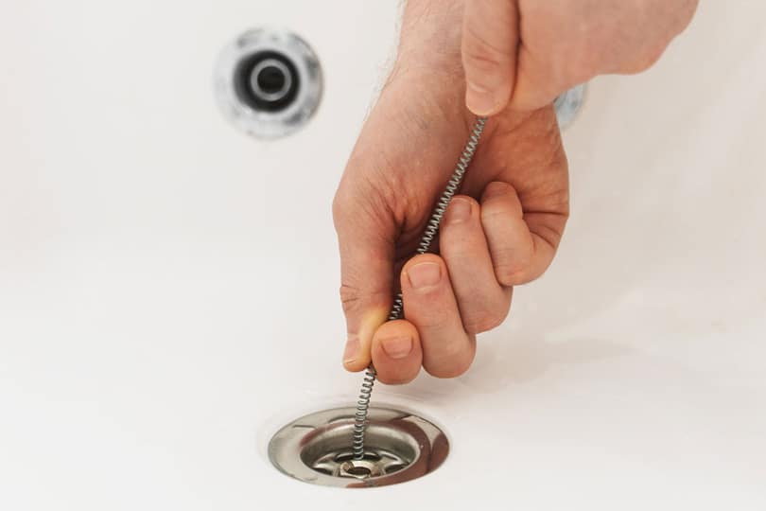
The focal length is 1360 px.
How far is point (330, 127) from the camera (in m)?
0.668
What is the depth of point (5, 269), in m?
0.650
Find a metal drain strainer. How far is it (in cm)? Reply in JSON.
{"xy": [335, 454], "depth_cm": 53.7}
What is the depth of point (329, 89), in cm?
66.5
